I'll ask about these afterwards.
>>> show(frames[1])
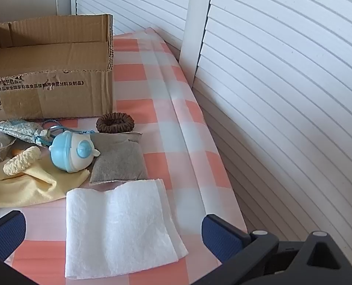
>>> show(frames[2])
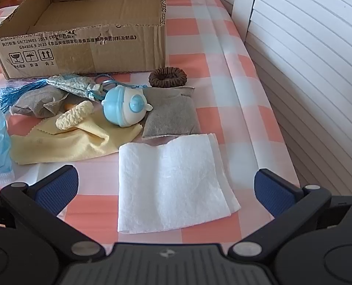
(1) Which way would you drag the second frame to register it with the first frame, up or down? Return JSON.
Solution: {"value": "down"}
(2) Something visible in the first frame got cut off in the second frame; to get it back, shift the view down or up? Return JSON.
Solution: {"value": "up"}
